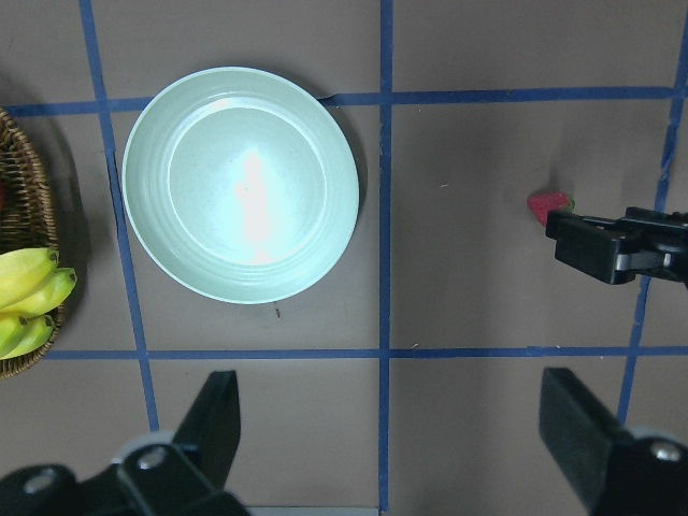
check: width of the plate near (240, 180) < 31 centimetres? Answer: yes
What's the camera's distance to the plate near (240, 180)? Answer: It's about 43 centimetres away.
